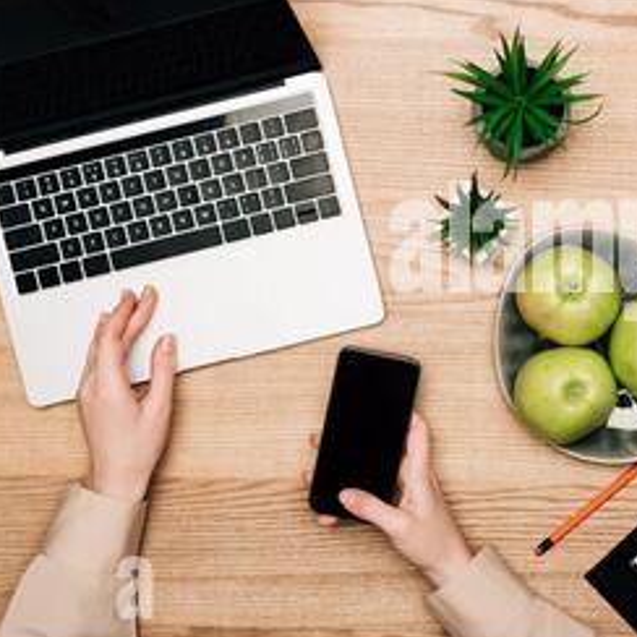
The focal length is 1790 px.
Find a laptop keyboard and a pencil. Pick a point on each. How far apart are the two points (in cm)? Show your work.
Laptop keyboard: pixel (165, 194), depth ≈ 137.9 cm
Pencil: pixel (593, 505), depth ≈ 138.7 cm
Difference in the image plane ≈ 40.8 cm
Depth difference = 138.7 - 137.9 = 0.8 cm
Distance = sqrt(difference in the image plane^2 + depth difference^2) = sqrt(40.8^2 + 0.8^2) = 40.8 cm
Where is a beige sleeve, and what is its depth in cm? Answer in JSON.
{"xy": [502, 612], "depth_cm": 136.3}
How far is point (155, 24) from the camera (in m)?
1.32
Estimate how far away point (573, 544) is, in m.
1.39
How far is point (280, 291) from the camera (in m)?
1.38
